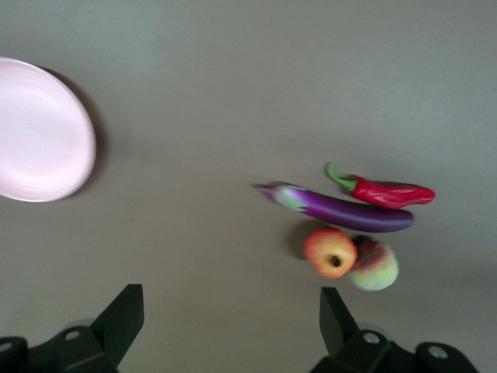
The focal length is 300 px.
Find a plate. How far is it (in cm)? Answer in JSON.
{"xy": [47, 134], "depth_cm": 42.9}
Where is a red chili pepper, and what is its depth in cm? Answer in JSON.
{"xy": [390, 196], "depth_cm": 43.9}
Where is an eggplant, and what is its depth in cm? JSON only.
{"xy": [358, 217], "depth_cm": 44.6}
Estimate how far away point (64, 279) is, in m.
0.52
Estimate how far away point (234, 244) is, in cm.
50.1
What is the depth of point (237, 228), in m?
0.49
